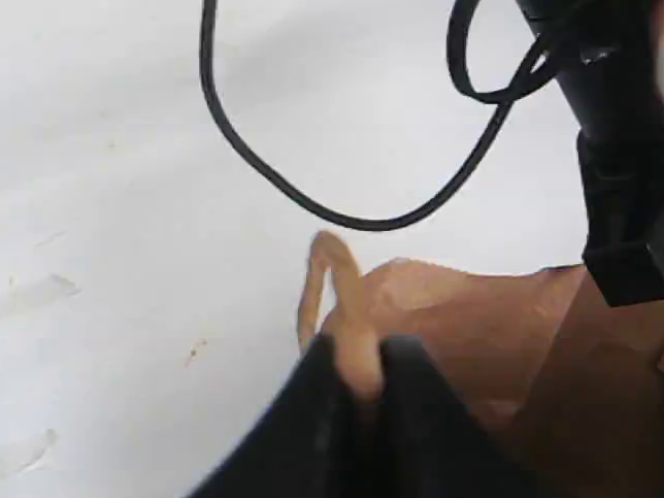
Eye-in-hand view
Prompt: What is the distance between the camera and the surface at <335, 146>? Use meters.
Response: Its depth is about 0.685 meters.

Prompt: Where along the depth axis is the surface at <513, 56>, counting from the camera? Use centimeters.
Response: Close to 71.2 centimeters.

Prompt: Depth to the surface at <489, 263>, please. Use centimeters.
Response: Roughly 61.5 centimeters from the viewpoint.

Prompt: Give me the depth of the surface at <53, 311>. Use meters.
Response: Depth: 0.638 meters.

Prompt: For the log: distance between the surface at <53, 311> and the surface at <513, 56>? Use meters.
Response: 0.384 meters or so.

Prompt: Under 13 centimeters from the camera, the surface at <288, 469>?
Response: yes

